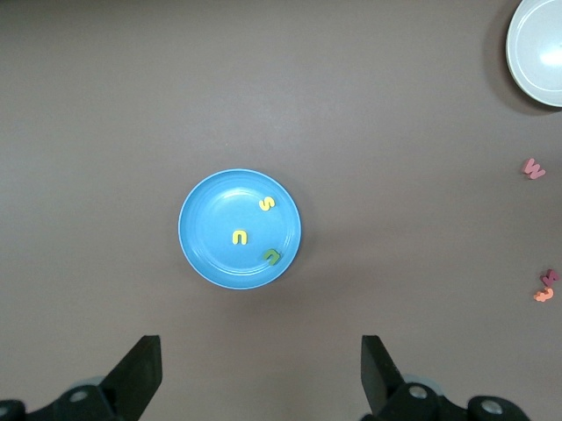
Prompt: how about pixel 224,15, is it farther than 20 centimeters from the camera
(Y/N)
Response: Y

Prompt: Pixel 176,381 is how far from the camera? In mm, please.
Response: 607 millimeters

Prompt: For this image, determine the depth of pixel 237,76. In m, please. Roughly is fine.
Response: 0.54 meters

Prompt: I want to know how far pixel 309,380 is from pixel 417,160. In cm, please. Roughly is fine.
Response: 43 centimeters

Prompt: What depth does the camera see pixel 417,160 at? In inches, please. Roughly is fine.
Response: 22 inches

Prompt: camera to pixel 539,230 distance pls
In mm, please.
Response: 573 millimeters

